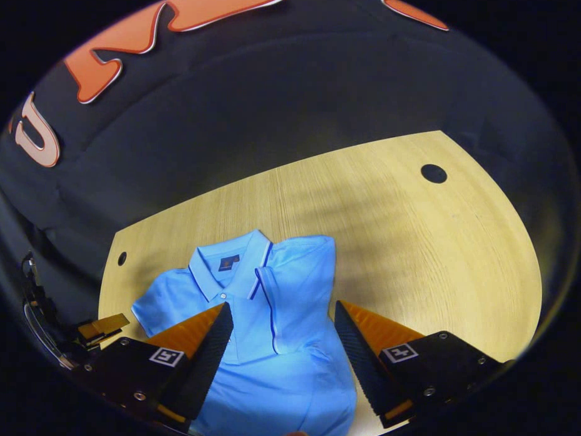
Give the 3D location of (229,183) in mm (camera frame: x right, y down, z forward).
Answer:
(-143, -92, 452)

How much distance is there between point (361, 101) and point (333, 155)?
15.1cm

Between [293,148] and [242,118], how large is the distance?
0.130 metres

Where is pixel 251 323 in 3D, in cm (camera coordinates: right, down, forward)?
(-5.4, 17.2, 24.8)

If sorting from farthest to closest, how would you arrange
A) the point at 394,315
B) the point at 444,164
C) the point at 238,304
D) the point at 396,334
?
the point at 444,164, the point at 238,304, the point at 394,315, the point at 396,334

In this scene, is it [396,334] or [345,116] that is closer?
[396,334]

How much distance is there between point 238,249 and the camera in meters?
0.329

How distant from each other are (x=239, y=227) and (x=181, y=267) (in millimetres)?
154

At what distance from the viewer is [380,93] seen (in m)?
0.261

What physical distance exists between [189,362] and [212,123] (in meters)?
0.347

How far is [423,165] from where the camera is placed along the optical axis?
322 millimetres

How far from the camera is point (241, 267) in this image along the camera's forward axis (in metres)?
0.300

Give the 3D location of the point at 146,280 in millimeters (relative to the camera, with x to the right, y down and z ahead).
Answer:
(-335, 165, 359)

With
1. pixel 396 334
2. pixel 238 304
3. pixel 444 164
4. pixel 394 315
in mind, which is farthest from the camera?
pixel 444 164

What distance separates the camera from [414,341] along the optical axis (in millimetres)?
66

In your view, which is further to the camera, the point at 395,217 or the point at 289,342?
the point at 395,217

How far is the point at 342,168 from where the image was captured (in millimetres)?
375

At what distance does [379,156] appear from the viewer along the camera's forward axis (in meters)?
0.367

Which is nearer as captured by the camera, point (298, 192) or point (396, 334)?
point (396, 334)

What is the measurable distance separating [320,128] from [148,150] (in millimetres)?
328

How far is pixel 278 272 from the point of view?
0.922 ft

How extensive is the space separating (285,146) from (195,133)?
0.566 feet

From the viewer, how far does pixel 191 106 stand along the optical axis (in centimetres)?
23.7
